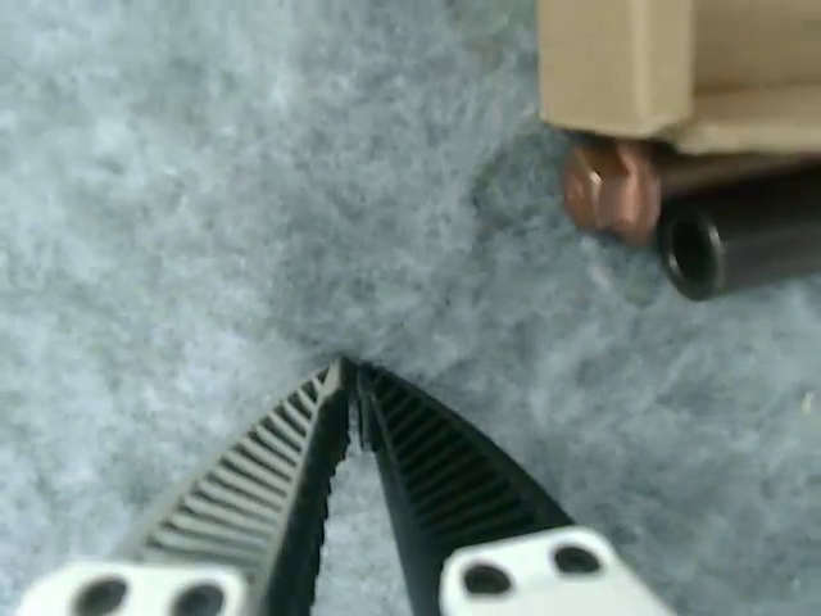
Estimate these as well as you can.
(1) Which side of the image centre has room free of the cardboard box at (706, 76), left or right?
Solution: Left.
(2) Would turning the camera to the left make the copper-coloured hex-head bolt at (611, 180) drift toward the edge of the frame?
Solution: Yes.
